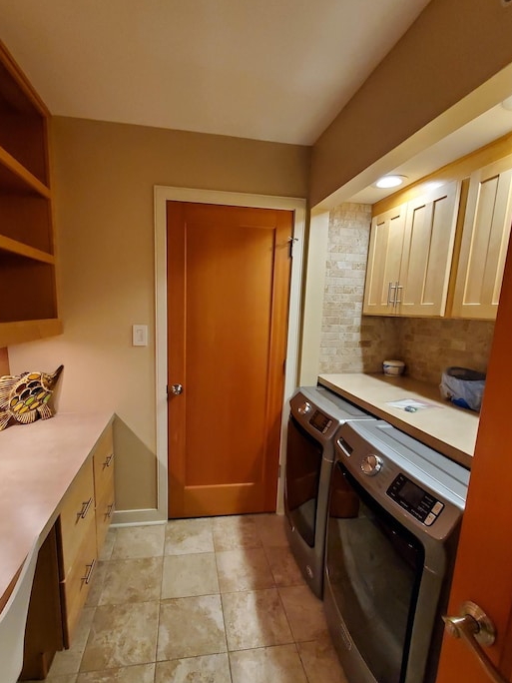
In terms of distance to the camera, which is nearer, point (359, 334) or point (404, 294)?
point (404, 294)

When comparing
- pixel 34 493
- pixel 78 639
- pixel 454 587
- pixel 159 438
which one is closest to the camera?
pixel 454 587

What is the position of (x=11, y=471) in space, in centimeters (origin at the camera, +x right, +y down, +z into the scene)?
(-97, 52, 121)

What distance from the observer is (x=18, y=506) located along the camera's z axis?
1.00 m

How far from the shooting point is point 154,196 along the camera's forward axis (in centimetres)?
193

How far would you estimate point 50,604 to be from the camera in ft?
3.71

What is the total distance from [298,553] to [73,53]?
2551 millimetres

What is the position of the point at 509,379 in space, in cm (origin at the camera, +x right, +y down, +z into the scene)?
(39, 6, 53)

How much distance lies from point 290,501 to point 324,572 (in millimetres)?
464

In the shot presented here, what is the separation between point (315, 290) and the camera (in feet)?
7.07

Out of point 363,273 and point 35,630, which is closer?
point 35,630

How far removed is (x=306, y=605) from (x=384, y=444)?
1.03 meters

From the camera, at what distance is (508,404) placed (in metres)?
0.53

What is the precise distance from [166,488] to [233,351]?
3.32 ft

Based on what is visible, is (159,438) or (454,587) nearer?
(454,587)

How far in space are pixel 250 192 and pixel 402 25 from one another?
99cm

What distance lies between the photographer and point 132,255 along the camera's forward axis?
1.94 metres

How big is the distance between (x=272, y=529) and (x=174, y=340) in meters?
1.42

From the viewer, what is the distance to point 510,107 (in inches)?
48.8

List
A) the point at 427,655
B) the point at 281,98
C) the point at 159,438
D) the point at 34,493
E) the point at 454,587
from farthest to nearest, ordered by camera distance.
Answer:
the point at 159,438
the point at 281,98
the point at 34,493
the point at 427,655
the point at 454,587

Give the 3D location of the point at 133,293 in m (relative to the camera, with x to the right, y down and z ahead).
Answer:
(-0.73, -0.27, 1.95)

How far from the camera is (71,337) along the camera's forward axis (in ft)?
6.27

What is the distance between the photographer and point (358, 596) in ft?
3.84
